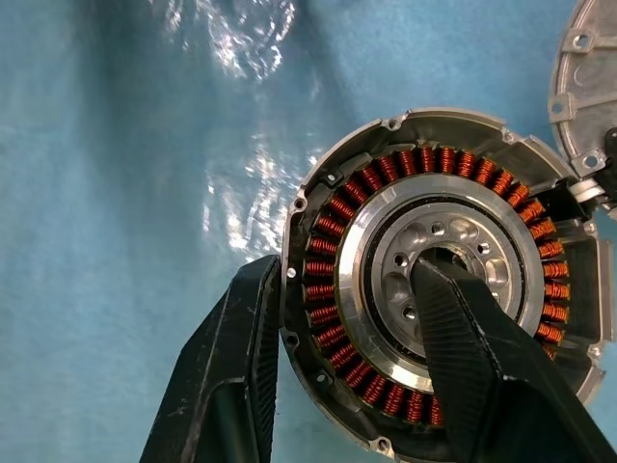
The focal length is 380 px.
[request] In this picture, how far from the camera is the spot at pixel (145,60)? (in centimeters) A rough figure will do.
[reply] 16
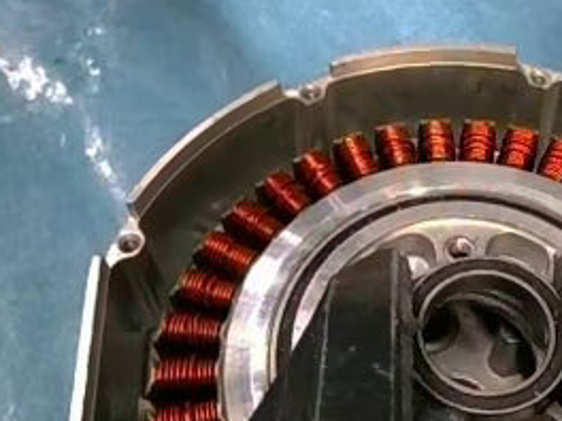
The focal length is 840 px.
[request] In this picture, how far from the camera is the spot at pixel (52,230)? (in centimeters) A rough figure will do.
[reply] 14
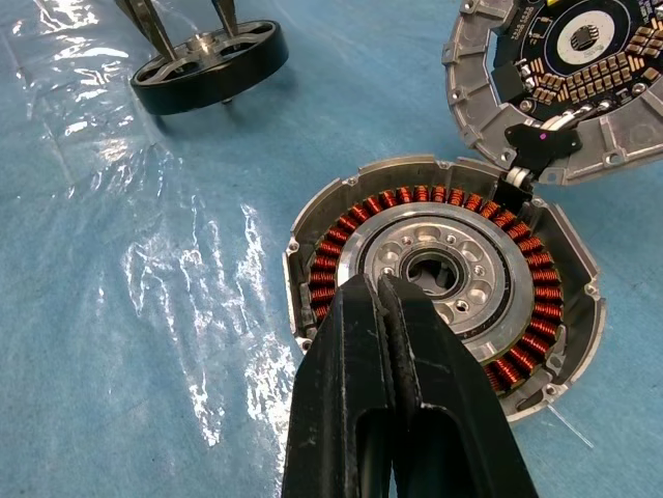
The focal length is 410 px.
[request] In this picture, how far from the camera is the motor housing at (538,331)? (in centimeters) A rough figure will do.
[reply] 12
